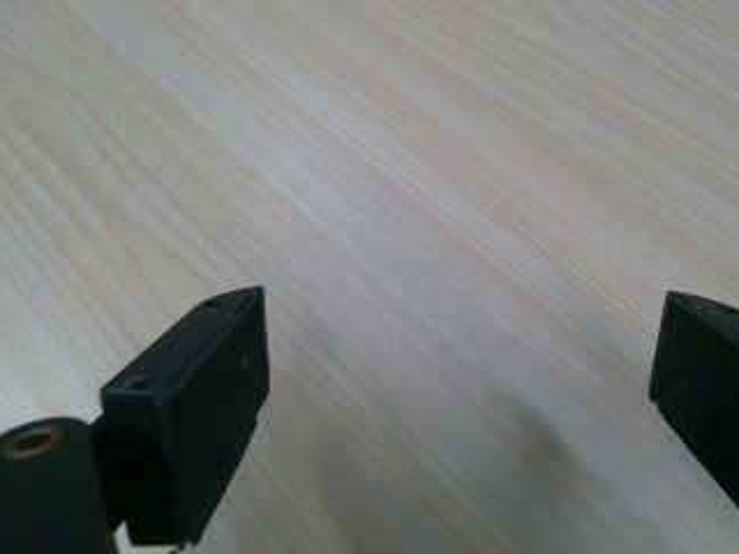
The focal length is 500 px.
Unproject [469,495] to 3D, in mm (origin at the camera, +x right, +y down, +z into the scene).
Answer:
(23, 51, 115)

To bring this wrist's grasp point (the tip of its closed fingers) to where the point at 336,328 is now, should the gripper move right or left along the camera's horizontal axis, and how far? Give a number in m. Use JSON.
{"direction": "left", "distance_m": 0.027}

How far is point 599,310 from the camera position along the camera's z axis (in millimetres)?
137

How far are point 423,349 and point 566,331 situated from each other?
0.132 feet

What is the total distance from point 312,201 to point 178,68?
0.072 m

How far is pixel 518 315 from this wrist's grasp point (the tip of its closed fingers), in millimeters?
34

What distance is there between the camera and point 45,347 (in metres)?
0.129

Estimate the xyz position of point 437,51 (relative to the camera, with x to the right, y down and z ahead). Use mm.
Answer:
(25, -84, 184)

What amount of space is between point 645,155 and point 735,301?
5.7 centimetres

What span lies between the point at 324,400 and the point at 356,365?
1.2 cm

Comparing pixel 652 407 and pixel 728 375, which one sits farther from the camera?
pixel 652 407

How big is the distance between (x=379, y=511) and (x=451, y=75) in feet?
0.473

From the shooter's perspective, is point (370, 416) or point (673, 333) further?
point (370, 416)

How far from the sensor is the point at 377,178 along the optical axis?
0.156 meters

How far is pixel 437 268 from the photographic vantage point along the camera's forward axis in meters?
0.142

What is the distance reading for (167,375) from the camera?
64 millimetres

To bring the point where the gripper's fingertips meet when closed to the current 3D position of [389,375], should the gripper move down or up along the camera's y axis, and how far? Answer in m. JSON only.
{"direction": "down", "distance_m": 0.018}

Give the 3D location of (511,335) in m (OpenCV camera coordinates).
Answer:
(0.039, 0.016, 0.133)

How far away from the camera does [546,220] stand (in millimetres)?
151

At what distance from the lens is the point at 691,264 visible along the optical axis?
145 mm

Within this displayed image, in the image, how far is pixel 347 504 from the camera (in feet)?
0.374

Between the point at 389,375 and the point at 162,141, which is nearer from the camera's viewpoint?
the point at 389,375

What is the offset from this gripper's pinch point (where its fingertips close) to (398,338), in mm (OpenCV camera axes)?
(-10, 10, 21)

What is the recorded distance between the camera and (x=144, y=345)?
13.0 cm

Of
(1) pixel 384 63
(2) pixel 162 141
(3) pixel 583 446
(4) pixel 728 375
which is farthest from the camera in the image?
(1) pixel 384 63

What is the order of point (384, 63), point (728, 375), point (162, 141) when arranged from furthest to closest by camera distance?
point (384, 63) > point (162, 141) > point (728, 375)

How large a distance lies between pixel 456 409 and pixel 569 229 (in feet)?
0.219
